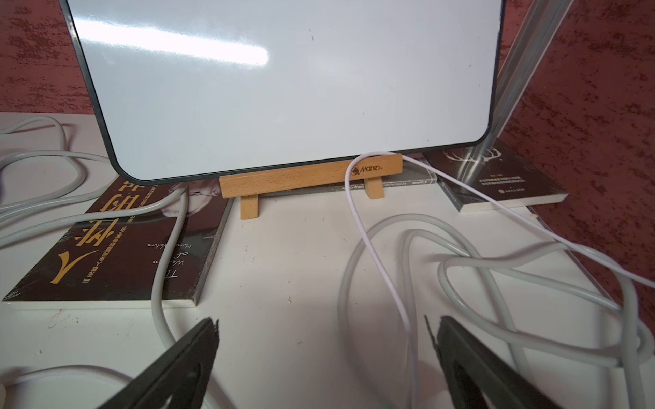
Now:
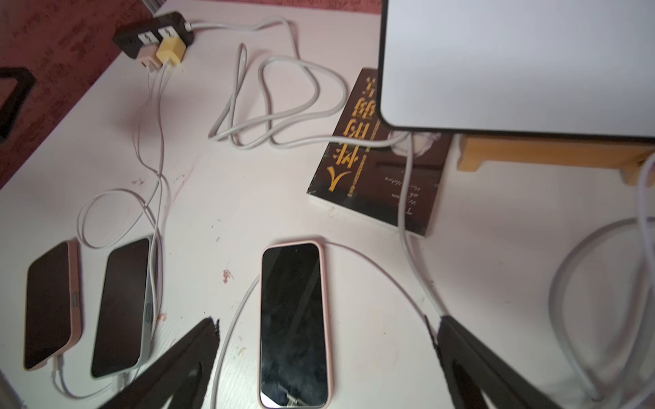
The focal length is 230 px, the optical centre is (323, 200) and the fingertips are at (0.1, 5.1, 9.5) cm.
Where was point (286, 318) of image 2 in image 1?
out of view
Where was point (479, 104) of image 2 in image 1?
[225, 142]
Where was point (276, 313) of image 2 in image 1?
out of view
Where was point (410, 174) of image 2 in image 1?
[178, 233]
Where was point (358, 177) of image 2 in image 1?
[107, 254]
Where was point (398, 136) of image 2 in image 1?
[168, 197]
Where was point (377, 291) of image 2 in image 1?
out of view
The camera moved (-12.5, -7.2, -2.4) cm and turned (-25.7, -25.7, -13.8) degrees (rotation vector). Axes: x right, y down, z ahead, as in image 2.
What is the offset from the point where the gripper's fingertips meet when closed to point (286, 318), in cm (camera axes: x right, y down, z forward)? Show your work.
Match in image 1: out of view, so can't triangulate
Depth by eye ≈ 24.6 cm
Right of the camera ≈ -4.0 cm
Down from the camera ≈ 11.8 cm
Offset = (right, down, depth) − fingertips = (-4.0, 11.8, 24.6) − (0.1, 5.1, 9.5) = (-4.1, 6.7, 15.1) cm
Would the fingertips close on that exact spot? no
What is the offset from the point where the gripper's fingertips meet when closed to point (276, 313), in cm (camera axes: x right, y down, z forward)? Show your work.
Match in image 1: out of view, so can't triangulate
Depth by eye ≈ 25.0 cm
Right of the camera ≈ -5.1 cm
Down from the camera ≈ 11.4 cm
Offset = (right, down, depth) − fingertips = (-5.1, 11.4, 25.0) − (0.1, 5.1, 9.5) = (-5.2, 6.3, 15.5) cm
Would the fingertips close on that exact spot? no
